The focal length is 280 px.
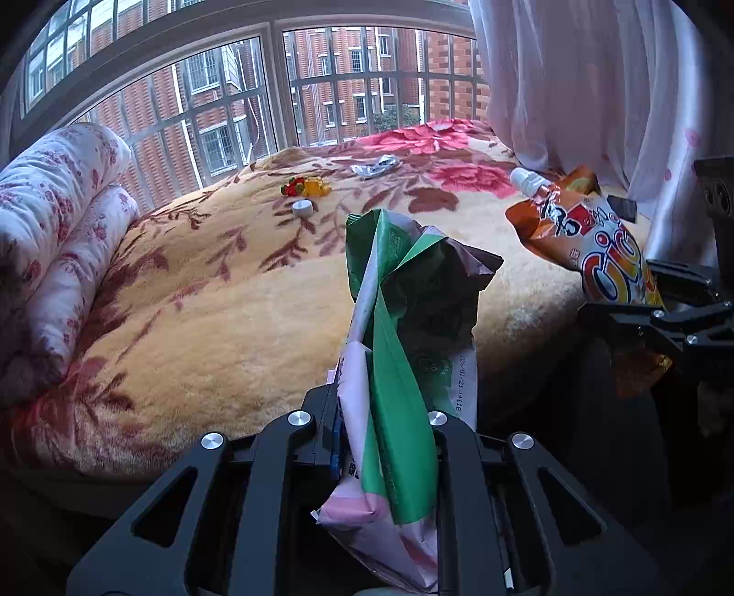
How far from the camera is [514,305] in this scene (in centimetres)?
22.8

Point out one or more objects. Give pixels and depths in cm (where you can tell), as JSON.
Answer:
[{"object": "pouch", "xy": [592, 243], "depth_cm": 11.6}, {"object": "silver foil wrapper", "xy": [376, 166], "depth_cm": 53.5}, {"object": "floral plush blanket", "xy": [230, 298], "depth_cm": 26.1}, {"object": "rolled flowered quilt", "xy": [60, 206]}, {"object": "sheer curtain", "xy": [596, 92]}, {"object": "white cap", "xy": [303, 207], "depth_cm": 40.3}]

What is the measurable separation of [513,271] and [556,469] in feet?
0.780

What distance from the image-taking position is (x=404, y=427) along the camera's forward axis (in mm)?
70

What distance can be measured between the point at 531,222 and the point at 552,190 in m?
0.031

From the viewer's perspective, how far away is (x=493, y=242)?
0.993 feet

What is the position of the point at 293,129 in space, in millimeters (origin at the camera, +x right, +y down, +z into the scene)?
(-201, -444, 632)

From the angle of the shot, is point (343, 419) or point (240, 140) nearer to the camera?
point (343, 419)

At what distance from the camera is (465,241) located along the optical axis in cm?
30.9

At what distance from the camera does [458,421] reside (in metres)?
0.076

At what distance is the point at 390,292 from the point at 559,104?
29.42 inches

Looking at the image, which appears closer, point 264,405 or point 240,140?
point 264,405

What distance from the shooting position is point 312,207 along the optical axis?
42.2cm

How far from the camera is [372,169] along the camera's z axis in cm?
52.5

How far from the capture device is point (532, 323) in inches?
8.91

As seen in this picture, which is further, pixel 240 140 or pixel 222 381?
pixel 240 140

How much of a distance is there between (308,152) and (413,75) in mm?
489

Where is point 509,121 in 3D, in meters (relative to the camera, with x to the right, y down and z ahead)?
(0.371, -0.468, 0.573)
